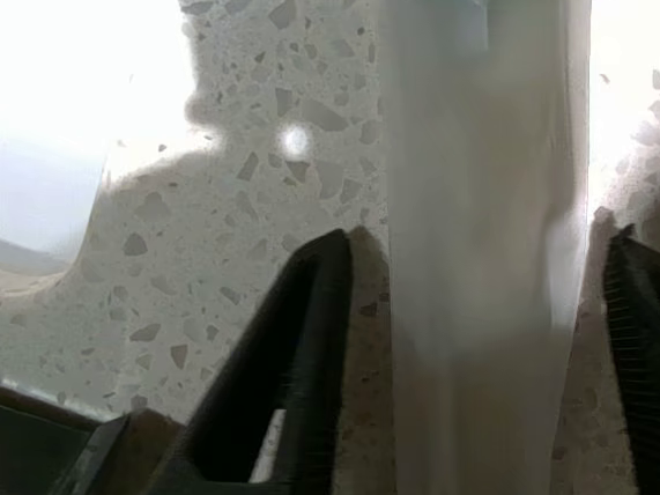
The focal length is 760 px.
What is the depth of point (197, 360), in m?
0.137
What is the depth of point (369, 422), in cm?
14.1
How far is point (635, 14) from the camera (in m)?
0.122
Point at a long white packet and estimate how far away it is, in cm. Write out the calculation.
Position in the image: (480, 253)
Endpoints: (389, 275), (580, 274)
Size in pixels = sqrt((580 - 389)**2 + (275 - 274)**2) = 191 px
True size ~ 3.2 cm
Distance from the camera = focal length * true size / size in pixels = 760 * 3.2 / 191 = 12.7 cm
